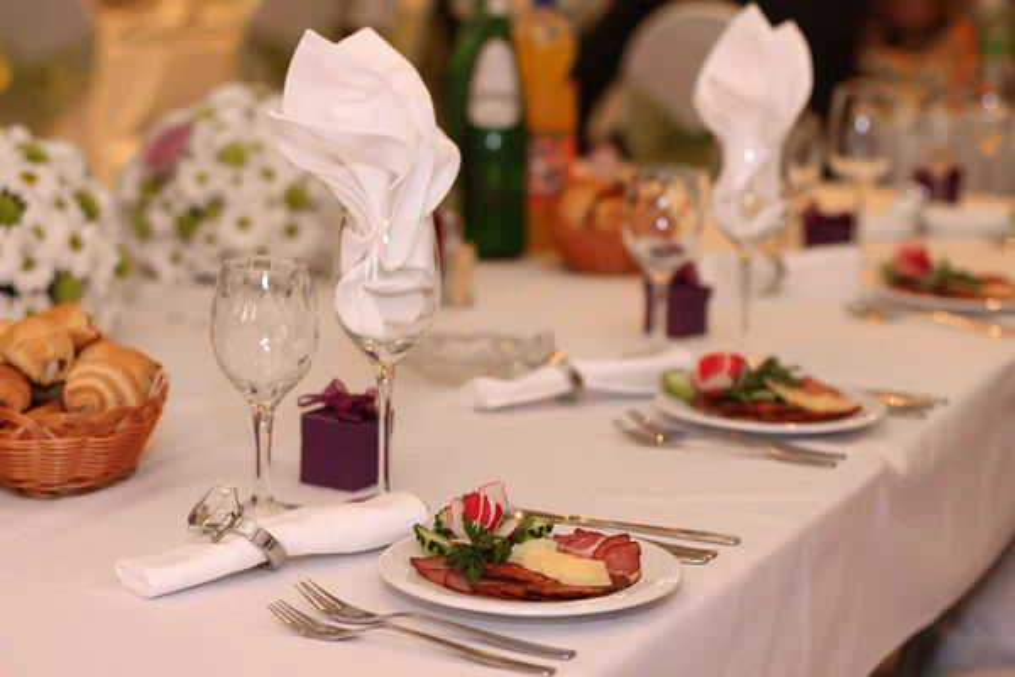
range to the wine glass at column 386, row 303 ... 164 centimeters
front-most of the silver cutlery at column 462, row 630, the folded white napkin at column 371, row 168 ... the silver cutlery
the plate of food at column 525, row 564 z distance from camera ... 145 centimeters
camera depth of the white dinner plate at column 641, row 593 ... 143 centimeters
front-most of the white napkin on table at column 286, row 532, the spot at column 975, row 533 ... the white napkin on table at column 286, row 532
